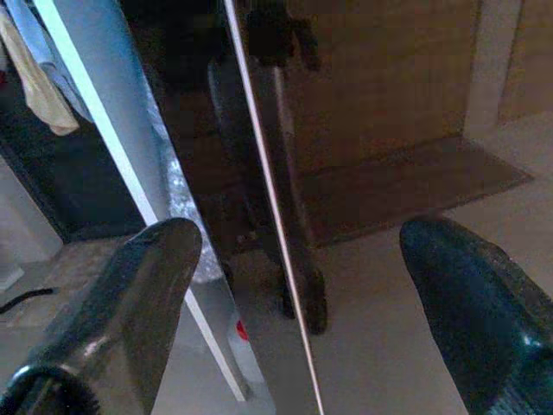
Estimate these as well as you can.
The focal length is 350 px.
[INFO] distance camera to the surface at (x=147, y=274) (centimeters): 6.8
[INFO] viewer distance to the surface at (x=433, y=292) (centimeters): 8.6
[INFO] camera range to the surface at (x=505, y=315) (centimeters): 6.1
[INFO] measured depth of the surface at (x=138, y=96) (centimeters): 45.8
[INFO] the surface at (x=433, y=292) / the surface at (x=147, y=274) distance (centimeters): 6.6
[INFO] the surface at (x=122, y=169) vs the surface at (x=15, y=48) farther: surface at (x=15, y=48)
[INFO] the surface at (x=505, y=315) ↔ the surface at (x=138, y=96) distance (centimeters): 48.0
